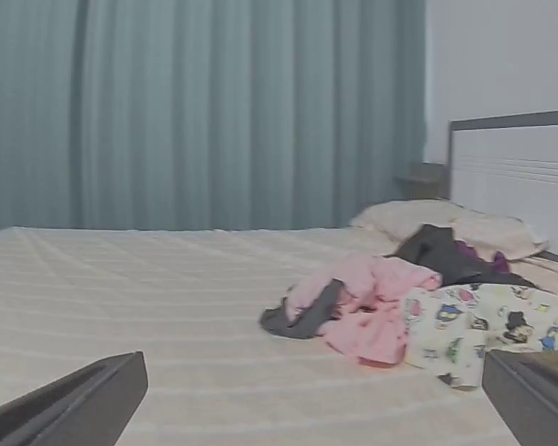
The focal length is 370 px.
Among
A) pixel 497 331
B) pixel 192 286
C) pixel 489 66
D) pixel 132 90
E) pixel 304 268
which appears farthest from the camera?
pixel 132 90

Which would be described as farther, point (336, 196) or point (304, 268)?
point (336, 196)

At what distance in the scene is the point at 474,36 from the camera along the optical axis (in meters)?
1.292

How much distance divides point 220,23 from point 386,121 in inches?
38.41

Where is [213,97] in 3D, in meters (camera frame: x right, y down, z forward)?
(-0.321, -0.592, 1.697)

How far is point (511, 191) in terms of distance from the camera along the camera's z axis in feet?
3.684

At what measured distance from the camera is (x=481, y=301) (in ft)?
1.933

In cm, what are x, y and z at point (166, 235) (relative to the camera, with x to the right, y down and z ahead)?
(-43.5, 5.3, 141.5)

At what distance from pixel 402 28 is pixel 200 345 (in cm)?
179.9

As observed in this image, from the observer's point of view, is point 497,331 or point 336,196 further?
point 336,196

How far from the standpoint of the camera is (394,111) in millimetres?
1805

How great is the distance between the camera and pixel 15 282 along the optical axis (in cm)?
87.5

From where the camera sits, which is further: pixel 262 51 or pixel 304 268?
pixel 262 51

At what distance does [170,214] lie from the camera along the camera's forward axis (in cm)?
178.9

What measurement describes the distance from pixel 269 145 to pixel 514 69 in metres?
1.125

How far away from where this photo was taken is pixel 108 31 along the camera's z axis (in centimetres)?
159.4

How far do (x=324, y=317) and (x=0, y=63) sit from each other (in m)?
2.022

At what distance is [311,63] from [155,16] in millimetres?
809

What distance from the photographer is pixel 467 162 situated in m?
1.389

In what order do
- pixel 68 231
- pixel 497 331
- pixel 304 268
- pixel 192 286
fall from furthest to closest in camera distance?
pixel 68 231, pixel 304 268, pixel 192 286, pixel 497 331

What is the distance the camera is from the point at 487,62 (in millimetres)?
1232

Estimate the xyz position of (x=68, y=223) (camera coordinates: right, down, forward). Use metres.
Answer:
(-1.049, 0.021, 1.729)

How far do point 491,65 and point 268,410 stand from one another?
54.99 inches
